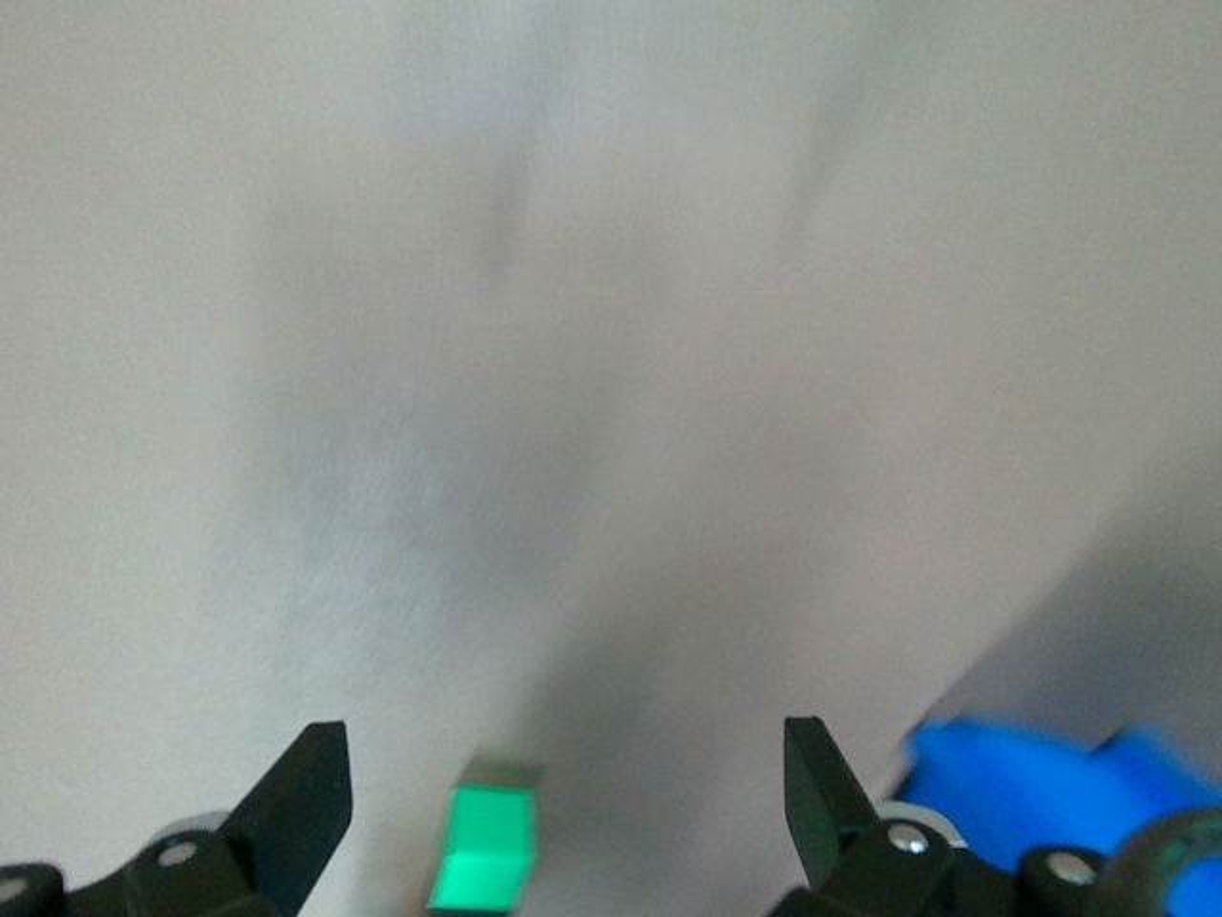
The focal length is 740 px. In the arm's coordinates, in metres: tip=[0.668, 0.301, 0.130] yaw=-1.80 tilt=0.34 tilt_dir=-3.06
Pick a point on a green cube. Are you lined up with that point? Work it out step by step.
Green cube: at (489, 831)
Going straight down, the gripper lands at: (546, 466)
Error right in the picture ≈ -0.035 m
Error up in the picture ≈ -0.172 m
Picture right, in the arm's axes = (cos(yaw), sin(yaw)) = (cos(-1.80), sin(-1.80)) = (-0.227, -0.974)
Picture up, in the arm's axes = (-sin(yaw), cos(yaw)) = (0.974, -0.227)
Move = error right · picture right + error up · picture up = -0.035 · (-0.227, -0.974) + (-0.172) · (0.974, -0.227) = (-0.160, 0.073) m
New position = tip + move = (0.668, 0.301) + (-0.160, 0.073) = (0.508, 0.374) m
Distance to move = √((-0.160)² + 0.073²) = 0.176 m
Lined up (within 0.02 m)? 0.176 ≥ 0.02, so no
